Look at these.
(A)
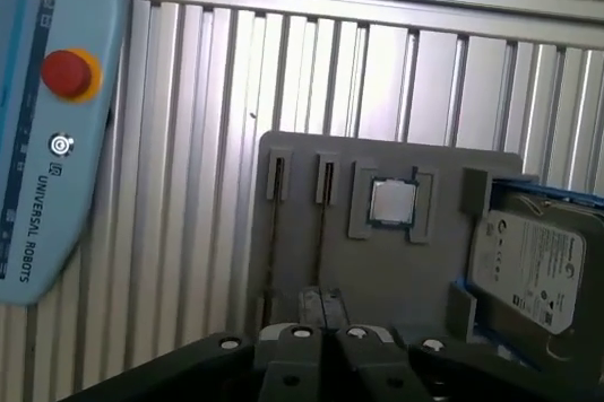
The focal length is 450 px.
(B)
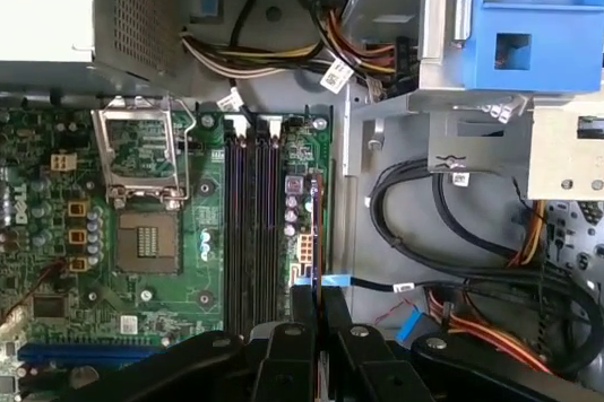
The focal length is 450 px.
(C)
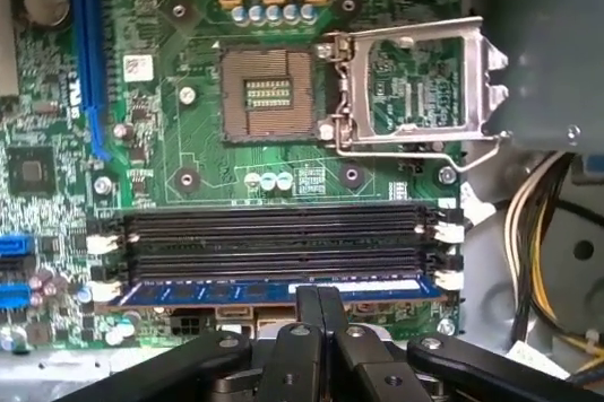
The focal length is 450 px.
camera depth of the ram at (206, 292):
18.8 cm
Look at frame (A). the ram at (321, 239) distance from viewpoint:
34.2 cm
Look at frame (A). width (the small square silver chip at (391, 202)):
3.3 cm
